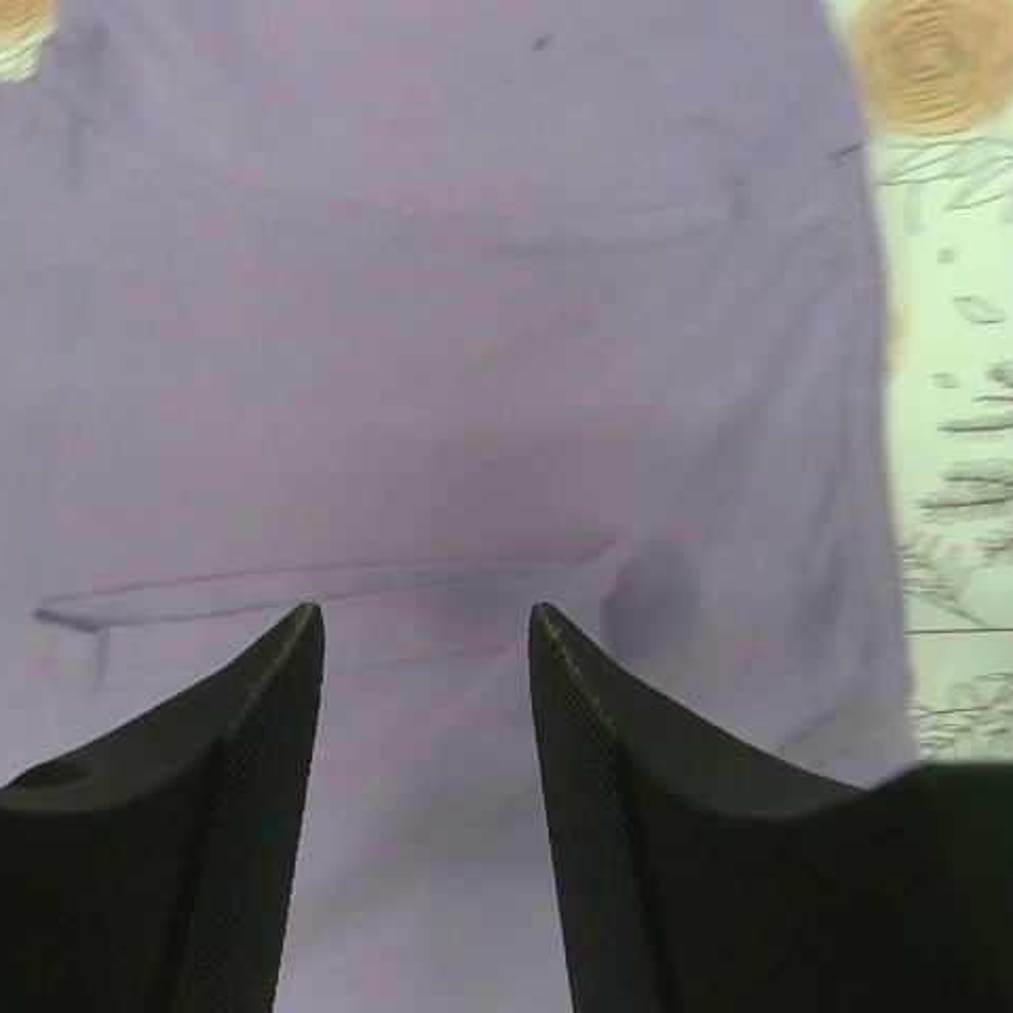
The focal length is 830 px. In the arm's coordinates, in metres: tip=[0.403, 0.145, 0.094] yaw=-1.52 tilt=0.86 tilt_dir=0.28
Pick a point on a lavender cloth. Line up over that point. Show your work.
Lavender cloth: at (427, 317)
Spot straight below the gripper: (501, 575)
Offset right in the image ≈ -0.020 m
Offset up in the image ≈ 0.070 m
Image right, in the arm's axes = (cos(yaw), sin(yaw)) = (cos(-1.52), sin(-1.52)) = (0.051, -0.999)
Image up, in the arm's axes = (-sin(yaw), cos(yaw)) = (0.999, 0.051)
Move = offset right × image right + offset up × image up = -0.020 × (0.051, -0.999) + 0.070 × (0.999, 0.051) = (0.069, 0.024) m
Target = tip + move = (0.403, 0.145) + (0.069, 0.024) = (0.472, 0.169) m
Distance to move = √(0.069² + 0.024²) = 0.073 m
Already lined up (within 0.02 m)? 0.073 ≥ 0.02, so no
